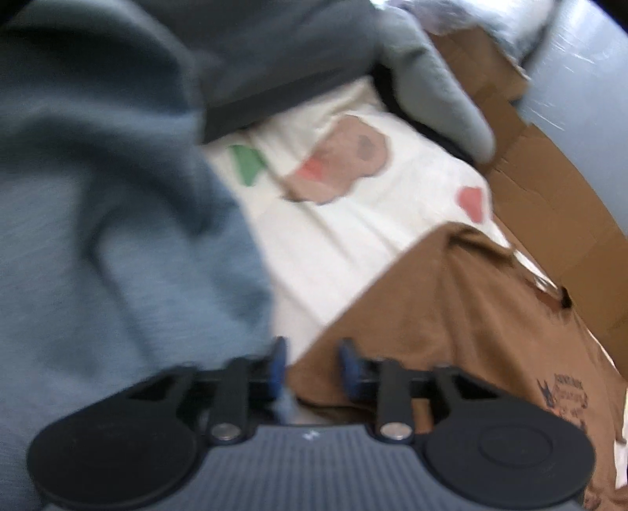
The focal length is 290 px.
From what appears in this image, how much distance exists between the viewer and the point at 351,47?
0.24 meters

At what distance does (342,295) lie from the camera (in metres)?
0.19

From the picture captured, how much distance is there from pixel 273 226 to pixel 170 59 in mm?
139

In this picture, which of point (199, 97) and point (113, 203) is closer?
point (113, 203)

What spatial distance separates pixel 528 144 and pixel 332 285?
529mm

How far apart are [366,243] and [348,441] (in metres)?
0.19

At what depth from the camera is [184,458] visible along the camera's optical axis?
4.4 cm

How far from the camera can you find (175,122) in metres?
0.10

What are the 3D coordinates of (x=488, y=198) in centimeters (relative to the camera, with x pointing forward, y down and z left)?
(33.7, -9.1, -24.2)

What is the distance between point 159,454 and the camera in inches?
1.68

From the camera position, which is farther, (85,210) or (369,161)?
(369,161)

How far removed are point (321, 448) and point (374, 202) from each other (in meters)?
0.24

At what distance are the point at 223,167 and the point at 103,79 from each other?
15.8 centimetres

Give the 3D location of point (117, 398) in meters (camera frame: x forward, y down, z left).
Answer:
(0.059, 0.036, 0.052)

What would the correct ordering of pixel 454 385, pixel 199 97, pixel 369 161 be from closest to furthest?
pixel 454 385
pixel 199 97
pixel 369 161

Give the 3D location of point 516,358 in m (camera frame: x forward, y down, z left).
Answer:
(0.207, 0.085, -0.188)

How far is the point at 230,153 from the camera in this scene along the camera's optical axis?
23.8cm

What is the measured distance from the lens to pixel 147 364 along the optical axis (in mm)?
93

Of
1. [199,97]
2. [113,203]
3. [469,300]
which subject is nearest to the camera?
[113,203]

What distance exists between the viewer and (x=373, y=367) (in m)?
0.10

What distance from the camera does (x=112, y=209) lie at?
0.10 metres

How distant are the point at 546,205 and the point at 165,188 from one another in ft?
2.08

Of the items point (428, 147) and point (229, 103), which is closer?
point (229, 103)
